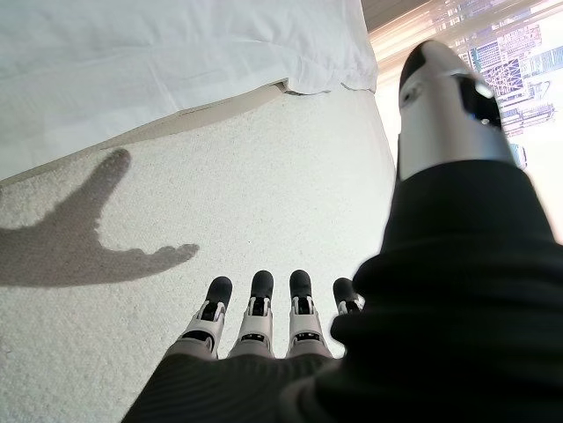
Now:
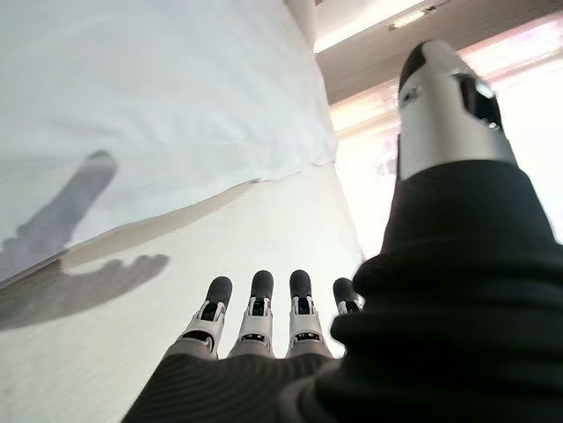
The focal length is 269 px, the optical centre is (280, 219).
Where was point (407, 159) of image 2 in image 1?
on the gripper
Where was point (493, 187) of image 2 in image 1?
on the gripper
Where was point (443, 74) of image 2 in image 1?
on the gripper
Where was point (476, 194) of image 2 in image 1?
on the gripper
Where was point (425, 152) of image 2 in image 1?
on the gripper
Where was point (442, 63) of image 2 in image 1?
on the gripper
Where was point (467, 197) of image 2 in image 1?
on the gripper
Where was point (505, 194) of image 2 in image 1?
on the gripper
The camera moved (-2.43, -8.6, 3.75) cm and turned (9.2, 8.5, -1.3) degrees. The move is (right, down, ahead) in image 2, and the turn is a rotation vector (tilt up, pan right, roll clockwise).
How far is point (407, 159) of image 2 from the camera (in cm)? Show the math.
Match in image 1: it moves with the camera, so can't triangulate
Depth by eye ≈ 6.5 cm
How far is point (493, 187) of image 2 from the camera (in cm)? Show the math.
Match in image 1: it moves with the camera, so can't triangulate
Depth by eye ≈ 5.0 cm
